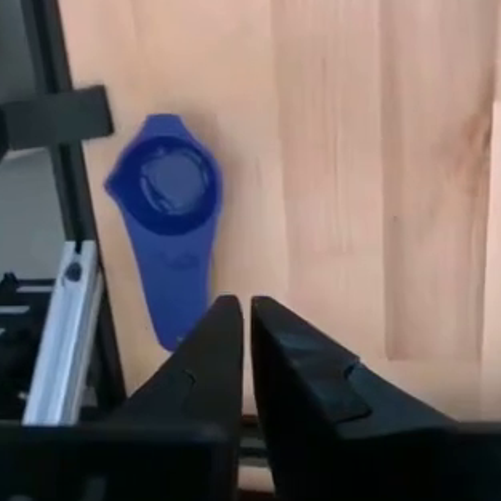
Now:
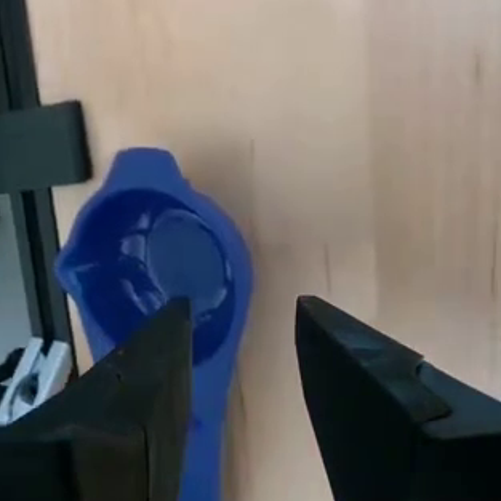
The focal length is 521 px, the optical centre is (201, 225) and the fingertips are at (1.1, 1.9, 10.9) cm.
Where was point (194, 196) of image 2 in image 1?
[194, 139]
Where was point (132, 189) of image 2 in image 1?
[157, 137]
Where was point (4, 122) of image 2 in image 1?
[53, 98]
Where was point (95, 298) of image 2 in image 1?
[130, 205]
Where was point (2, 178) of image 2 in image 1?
[52, 134]
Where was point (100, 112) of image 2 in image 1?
[116, 92]
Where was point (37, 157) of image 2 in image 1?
[79, 122]
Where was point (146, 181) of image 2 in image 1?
[167, 133]
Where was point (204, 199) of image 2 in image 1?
[198, 141]
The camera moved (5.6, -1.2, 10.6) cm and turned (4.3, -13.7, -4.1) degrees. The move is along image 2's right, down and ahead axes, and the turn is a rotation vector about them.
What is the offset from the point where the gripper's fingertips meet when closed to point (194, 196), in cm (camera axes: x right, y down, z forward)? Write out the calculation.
In image 1: (194, 139)
Lens distortion: small
Corrected for the turn = (194, 139) rotated by (-4.3, 13.7, 4.1) degrees = (325, 181)
Parallax in x = 325 - 194 = 131 px
Pixels from centre = 325 - 201 = 124 px
Depth = (focal length × move right - pixels from centre × move ahead) / parallax = (521 × 5.6 - 124 × 10.6) / 131 = (2917.6 - 1314.4) / 131 = 1603.2 / 131 = 12.2 cm
Right of the camera = (x - centre x) × depth / focal length = (194 - 201) × 12.2 / 521 = -0.2 cm
Down from the camera = (y - centre y) × depth / focal length = (196 - 225) × 12.2 / 521 = -0.7 cm
From the fingertips = (right, down, depth) - fingertips = (-0.2, -0.7, 12.2) - (1.1, 1.9, 10.9) = (-1.3, -2.6, 1.3) cm
If I closed now, would that point be between the fingertips? no
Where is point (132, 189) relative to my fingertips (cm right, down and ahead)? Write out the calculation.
In image 1: (157, 137)
Lens distortion: small
Corrected for the turn = (157, 137) rotated by (-4.3, 13.7, 4.1) degrees = (287, 178)
Parallax in x = 287 - 132 = 155 px
Pixels from centre = 287 - 201 = 86 px
Depth = (focal length × move right - pixels from centre × move ahead) / parallax = (521 × 5.6 - 86 × 10.6) / 155 = (2917.6 - 911.6) / 155 = 2006 / 155 = 12.9 cm
Right of the camera = (x - centre x) × depth / focal length = (132 - 201) × 12.9 / 521 = -1.7 cm
Down from the camera = (y - centre y) × depth / focal length = (189 - 225) × 12.9 / 521 = -0.9 cm
From the fingertips = (right, down, depth) - fingertips = (-1.7, -0.9, 12.9) - (1.1, 1.9, 10.9) = (-2.8, -2.8, 2.0) cm
If I closed now, would that point be between the fingertips? no
